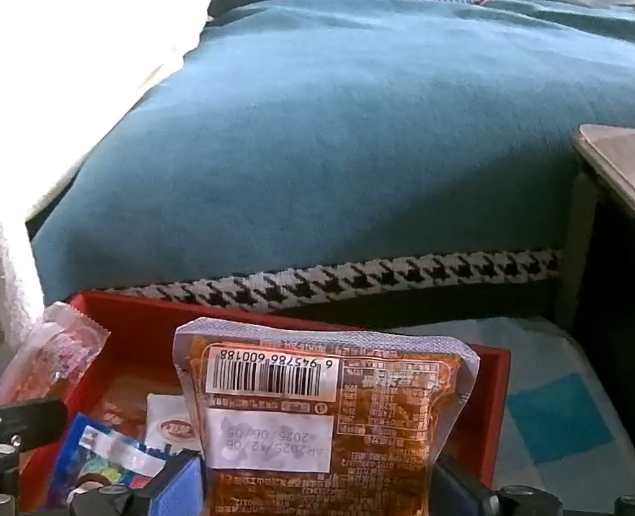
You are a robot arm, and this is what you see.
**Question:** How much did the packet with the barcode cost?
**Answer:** I can't tell its price from the photo.

**Question:** How far away from the viewer does the barcode at <273, 373> sit? Tell me briefly.
**Answer:** Close to 0.132 m.

**Question:** between the blue checked cloth at <551, 421> and the surface at <345, 76> which is further from camera
Answer in a sentence.
**Answer:** The more distant is the surface at <345, 76>.

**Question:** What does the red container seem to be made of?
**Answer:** Probably plastic

**Question:** Depth-wise, the surface at <354, 71> or the surface at <201, 163>: which comes first? Answer in a sentence.
**Answer:** The surface at <201, 163> is nearer the lens.

**Question:** quick q: the surface at <272, 247> under 0.6 m from the cam?
**Answer:** Yes

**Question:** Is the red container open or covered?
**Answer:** Open at the top

